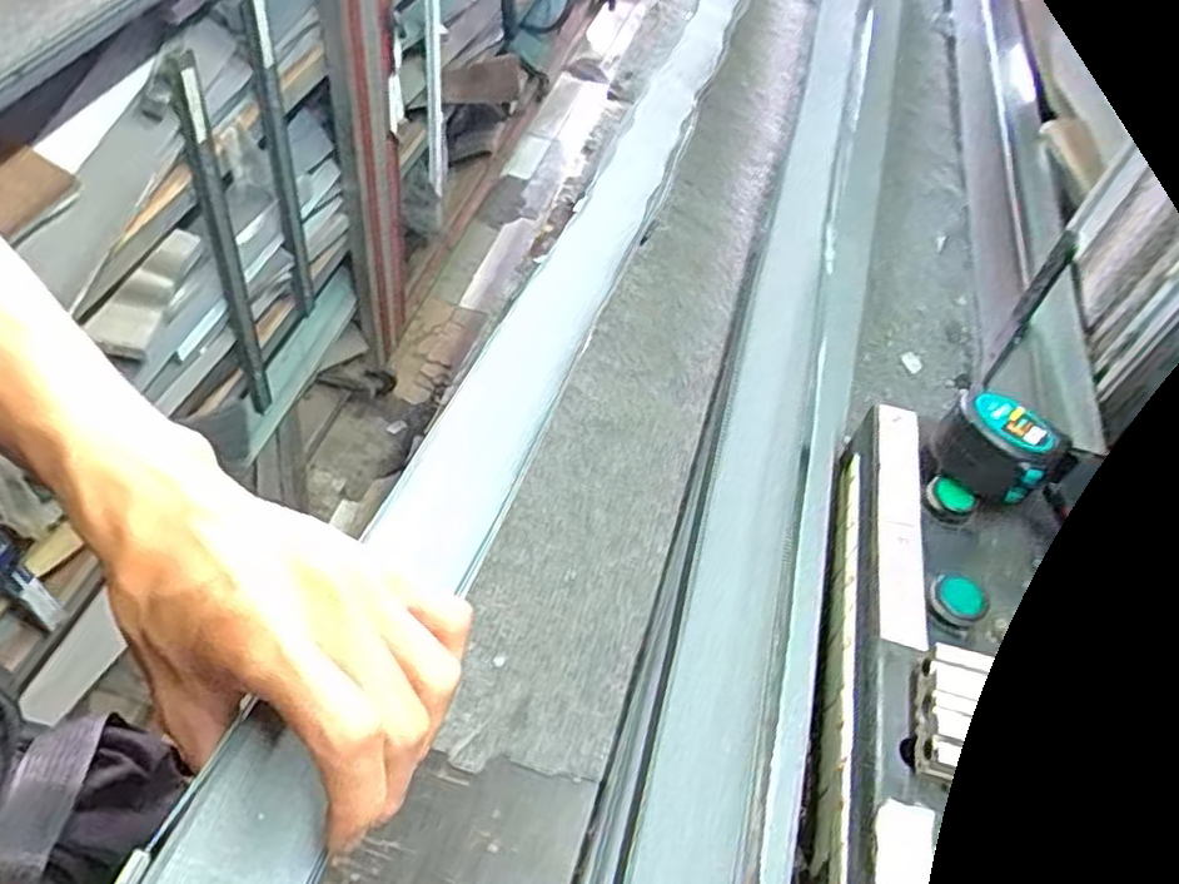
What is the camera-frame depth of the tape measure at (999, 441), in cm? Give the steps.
Edges: (944, 418), (1046, 480)
True size across the line of sight ≈ 6.9 cm
Size in the image = √((1046 - 944)² + (480 - 418)²) = 119 px
Focal length ≈ 790 px
Distance from the camera = focal length · true size / size in the image = 790 · 6.9 / 119 = 45.8 cm
